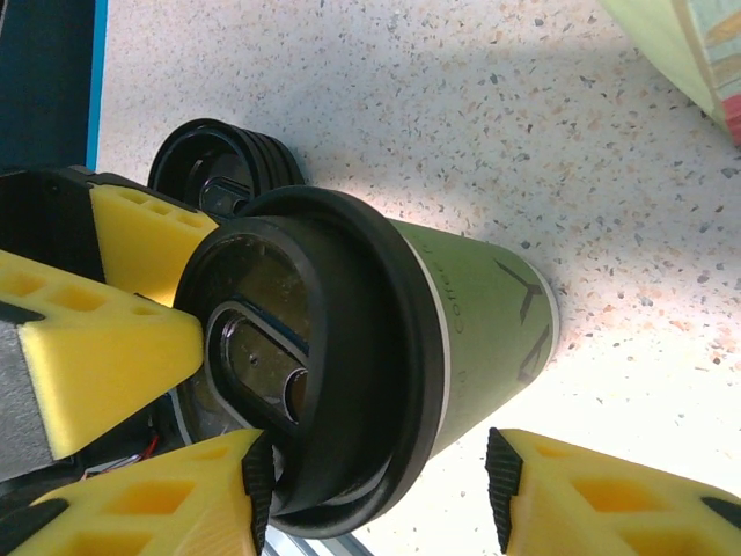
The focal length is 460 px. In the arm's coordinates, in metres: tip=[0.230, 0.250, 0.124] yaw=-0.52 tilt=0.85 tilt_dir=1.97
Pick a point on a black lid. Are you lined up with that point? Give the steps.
Black lid: pixel (313, 348)
Where the gripper would land if it went straight down: (378, 451)
Error right in the picture ≈ -0.003 m
Error up in the picture ≈ 0.023 m
Picture right, in the arm's axes = (cos(yaw), sin(yaw)) = (cos(-0.52), sin(-0.52)) = (0.868, -0.497)
Picture up, in the arm's axes = (-sin(yaw), cos(yaw)) = (0.497, 0.868)
Move = error right × picture right + error up × picture up = -0.003 × (0.868, -0.497) + 0.023 × (0.497, 0.868) = (0.009, 0.021) m
Target = tip + move = (0.230, 0.250) + (0.009, 0.021) = (0.239, 0.271) m
Length of the move = √(0.009² + 0.021²) = 0.023 m
Lined up (within 0.02 m)? 0.023 ≥ 0.02, so no
